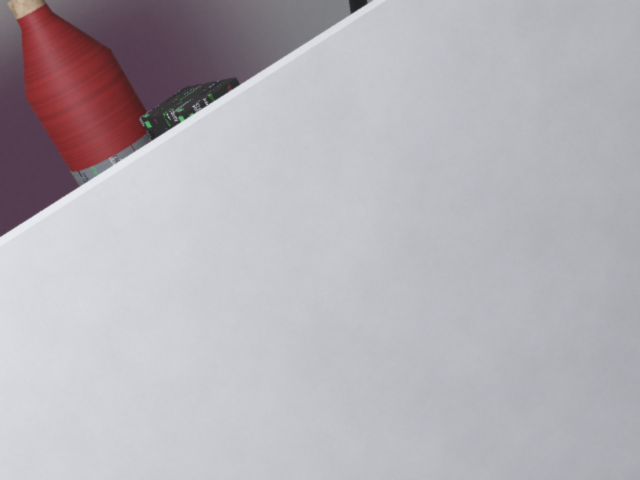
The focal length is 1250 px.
Measured from the camera, the closer of the spot at pixel x=87, y=365 and the spot at pixel x=596, y=254 is the spot at pixel x=87, y=365.
Measured point to point, the spot at pixel x=62, y=130 and the spot at pixel x=597, y=438 are 21.2 inches apart.
The spot at pixel x=81, y=180 sits 44.4 inches from the camera.
Measured in 3D, the distance from the spot at pixel x=596, y=254 to the spot at pixel x=87, y=365 is 13.7 inches.
